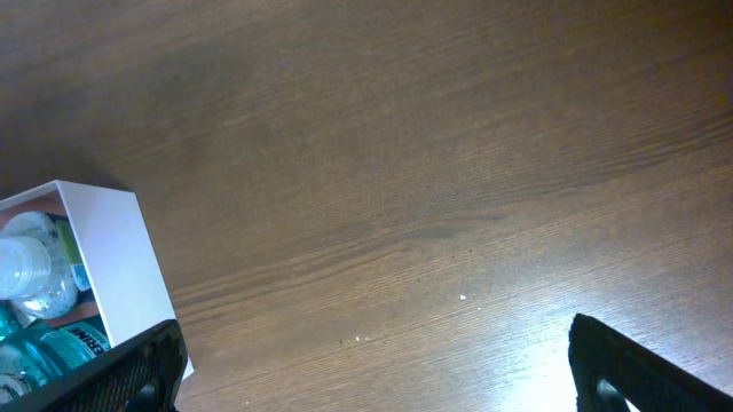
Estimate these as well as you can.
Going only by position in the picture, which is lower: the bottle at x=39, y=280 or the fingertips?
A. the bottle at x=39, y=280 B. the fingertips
B. the fingertips
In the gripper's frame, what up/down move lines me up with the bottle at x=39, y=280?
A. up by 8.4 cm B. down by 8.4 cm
B. down by 8.4 cm
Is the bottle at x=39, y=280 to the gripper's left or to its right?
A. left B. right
A. left
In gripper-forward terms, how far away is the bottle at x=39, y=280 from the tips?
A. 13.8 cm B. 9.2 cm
A. 13.8 cm
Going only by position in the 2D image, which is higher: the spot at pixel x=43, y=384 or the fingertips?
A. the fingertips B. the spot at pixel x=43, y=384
A. the fingertips
